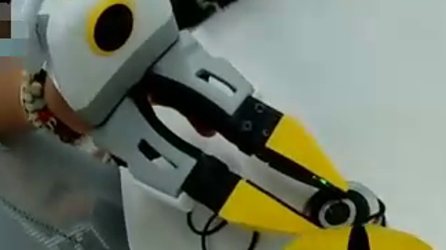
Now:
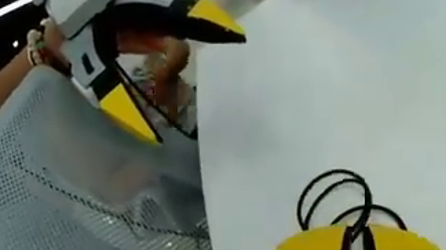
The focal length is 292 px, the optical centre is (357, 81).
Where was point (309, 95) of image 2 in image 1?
hidden
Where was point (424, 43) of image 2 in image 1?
[284, 82]
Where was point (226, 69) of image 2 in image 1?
hidden
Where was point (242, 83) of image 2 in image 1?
hidden
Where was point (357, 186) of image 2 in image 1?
hidden
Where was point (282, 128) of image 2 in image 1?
hidden
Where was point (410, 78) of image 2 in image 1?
hidden
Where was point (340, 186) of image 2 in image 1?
hidden
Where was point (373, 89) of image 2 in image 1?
hidden
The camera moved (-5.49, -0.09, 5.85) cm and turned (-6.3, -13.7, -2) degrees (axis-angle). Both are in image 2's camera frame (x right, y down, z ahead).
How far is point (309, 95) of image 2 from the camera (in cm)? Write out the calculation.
Match in image 1: hidden, so can't triangulate
Depth by eye ≈ 23.1 cm
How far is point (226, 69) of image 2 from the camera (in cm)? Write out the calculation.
Match in image 1: hidden, so can't triangulate
Depth by eye ≈ 34.2 cm
